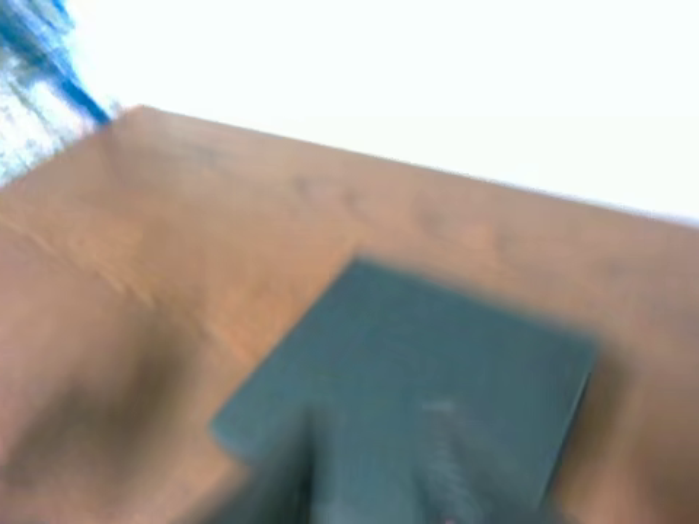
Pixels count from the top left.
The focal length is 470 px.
Measured from the camera, pixel (431, 270) is 48 cm away.
Going straight from pixel (293, 242) to pixel (644, 384) covers 38 cm.
Of pixel (538, 390) and pixel (411, 253), the one with the larger depth is pixel (411, 253).
Of pixel (644, 384) and pixel (313, 34), the one with the larger depth is pixel (313, 34).
The estimated distance from pixel (431, 270) to pixel (677, 29) is 30 cm.
From where the picture was taken, pixel (293, 242) is about 56 cm away.
In this image, the depth of pixel (677, 29) is roughly 38 cm.
